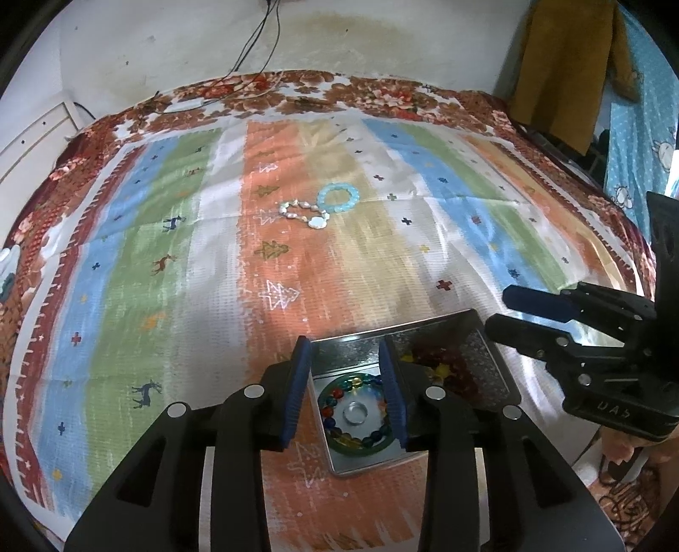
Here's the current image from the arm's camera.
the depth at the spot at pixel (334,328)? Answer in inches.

It's roughly 9.7in from the lens.

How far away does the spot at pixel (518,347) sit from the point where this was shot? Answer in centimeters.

11.5cm from the camera.

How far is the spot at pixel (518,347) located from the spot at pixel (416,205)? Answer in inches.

Approximately 12.3in.

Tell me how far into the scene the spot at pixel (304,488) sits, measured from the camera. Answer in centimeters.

That's 14.6cm.

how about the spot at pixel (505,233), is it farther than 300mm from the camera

Yep

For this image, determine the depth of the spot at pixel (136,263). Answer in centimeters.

Depth: 25.5cm.

